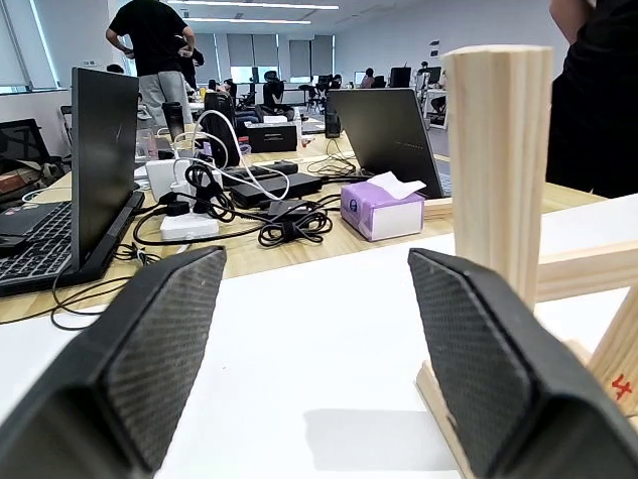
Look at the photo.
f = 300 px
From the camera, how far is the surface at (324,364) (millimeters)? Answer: Measured from the camera, the surface at (324,364) is 261 millimeters away.
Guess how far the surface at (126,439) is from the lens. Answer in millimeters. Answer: The surface at (126,439) appears at a camera distance of 53 millimeters.
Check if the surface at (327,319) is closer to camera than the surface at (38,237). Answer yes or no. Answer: yes
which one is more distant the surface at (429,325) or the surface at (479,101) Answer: Of the surface at (429,325) and the surface at (479,101), the more remote from the camera is the surface at (479,101).
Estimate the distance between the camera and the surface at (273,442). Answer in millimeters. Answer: The camera is separated from the surface at (273,442) by 204 millimeters.
